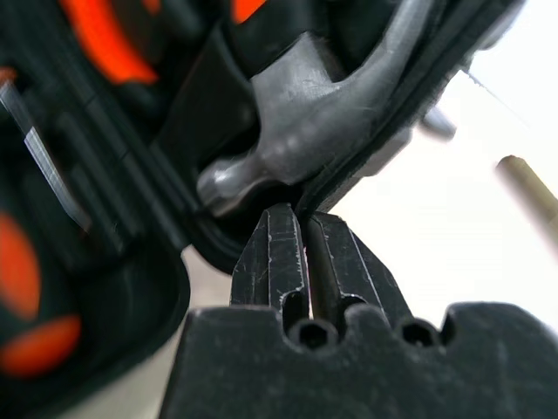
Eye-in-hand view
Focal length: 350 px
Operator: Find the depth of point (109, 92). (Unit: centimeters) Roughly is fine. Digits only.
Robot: 15
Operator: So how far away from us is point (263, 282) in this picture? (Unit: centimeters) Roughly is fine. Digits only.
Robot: 7
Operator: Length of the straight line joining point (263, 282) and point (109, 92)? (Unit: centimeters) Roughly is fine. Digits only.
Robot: 13
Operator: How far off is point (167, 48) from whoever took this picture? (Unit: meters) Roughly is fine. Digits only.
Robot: 0.14
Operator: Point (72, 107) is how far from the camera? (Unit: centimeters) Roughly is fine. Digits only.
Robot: 15
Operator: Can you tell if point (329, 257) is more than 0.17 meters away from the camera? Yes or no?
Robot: no
